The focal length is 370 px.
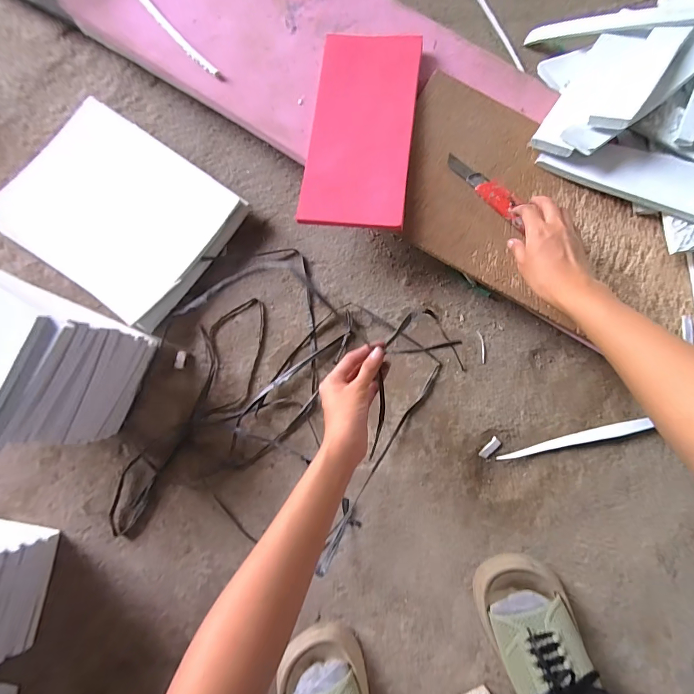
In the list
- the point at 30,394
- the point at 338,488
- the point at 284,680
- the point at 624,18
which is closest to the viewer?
the point at 338,488

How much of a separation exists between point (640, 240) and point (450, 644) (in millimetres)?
553

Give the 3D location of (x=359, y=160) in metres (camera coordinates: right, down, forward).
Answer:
(0.018, -0.239, 0.477)

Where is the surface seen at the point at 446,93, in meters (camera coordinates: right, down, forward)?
(0.134, -0.334, 0.483)

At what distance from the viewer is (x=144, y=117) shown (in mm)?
596

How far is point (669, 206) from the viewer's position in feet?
1.31

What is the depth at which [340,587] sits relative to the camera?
46.3cm

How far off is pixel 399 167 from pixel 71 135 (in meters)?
0.46

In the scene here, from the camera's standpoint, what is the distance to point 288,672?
43.1cm

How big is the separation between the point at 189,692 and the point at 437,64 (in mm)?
689

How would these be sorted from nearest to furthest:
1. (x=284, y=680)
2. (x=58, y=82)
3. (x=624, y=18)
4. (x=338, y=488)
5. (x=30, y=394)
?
(x=338, y=488), (x=30, y=394), (x=284, y=680), (x=624, y=18), (x=58, y=82)

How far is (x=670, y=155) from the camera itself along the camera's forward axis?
0.41m

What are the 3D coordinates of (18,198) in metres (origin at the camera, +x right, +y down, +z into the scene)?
(-0.446, -0.203, 0.553)

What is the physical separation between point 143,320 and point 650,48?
2.402ft

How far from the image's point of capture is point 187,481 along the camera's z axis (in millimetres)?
498

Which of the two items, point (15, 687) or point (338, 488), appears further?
point (15, 687)

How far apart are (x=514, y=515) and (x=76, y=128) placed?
0.80 m

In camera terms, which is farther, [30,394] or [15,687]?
[15,687]

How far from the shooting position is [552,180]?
0.45 metres

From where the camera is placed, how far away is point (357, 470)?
487 mm

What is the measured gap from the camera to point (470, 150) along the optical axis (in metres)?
0.47

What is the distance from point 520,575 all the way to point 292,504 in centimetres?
30.9

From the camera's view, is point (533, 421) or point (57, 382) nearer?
point (57, 382)
